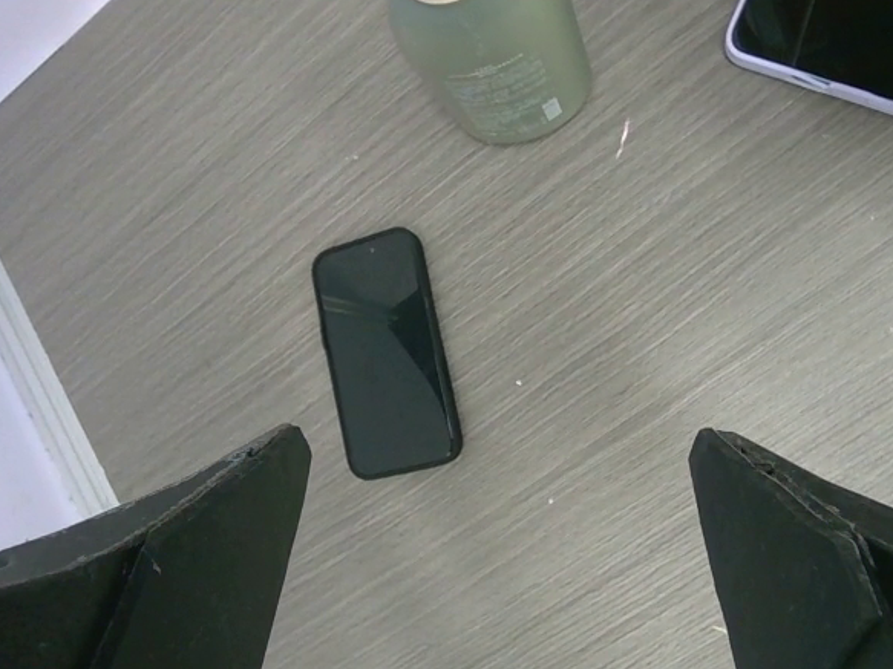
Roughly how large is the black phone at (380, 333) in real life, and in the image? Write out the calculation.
Physical span ≈ 15.0 cm
Edges: (361, 238), (409, 471)
Span in the image = √((409 − 361)² + (471 − 238)²) = 238 px
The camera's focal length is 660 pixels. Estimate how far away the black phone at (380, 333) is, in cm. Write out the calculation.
Depth = focal length × physical span ÷ span in the image = 660 × 15.0 ÷ 238 = 41.6 cm
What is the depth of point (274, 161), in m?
0.453
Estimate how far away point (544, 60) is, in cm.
33.0
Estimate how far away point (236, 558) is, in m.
0.108
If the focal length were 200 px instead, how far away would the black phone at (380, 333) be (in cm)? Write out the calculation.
Depth = focal length × physical span ÷ span in the image = 200 × 15.0 ÷ 238 = 12.6 cm
